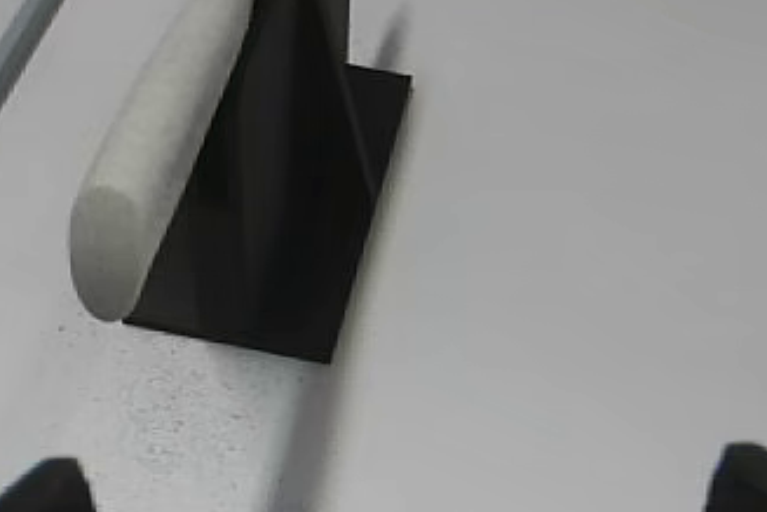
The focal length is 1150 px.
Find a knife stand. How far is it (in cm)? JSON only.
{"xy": [261, 252], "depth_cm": 39.7}
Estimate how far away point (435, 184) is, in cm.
47.0
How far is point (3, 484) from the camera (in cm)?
37.4
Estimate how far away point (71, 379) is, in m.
0.401
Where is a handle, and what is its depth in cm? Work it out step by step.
Location: (146, 158)
Edge pixels: (122, 106), (202, 140)
Apparent span = √((202 - 122)² + (140 - 106)²) = 87 px
Physical span ≈ 2.1 cm
Depth = focal length × physical span / apparent span = 1150 × 2.1 / 87 = 27.8 cm
